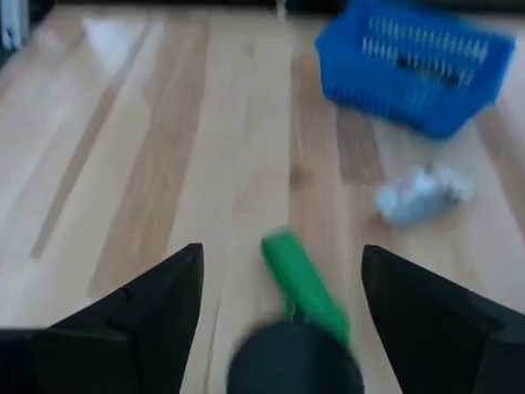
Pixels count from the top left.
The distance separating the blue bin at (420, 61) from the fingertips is 14 inches.
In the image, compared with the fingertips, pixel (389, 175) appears higher.
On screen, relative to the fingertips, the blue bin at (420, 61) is higher.
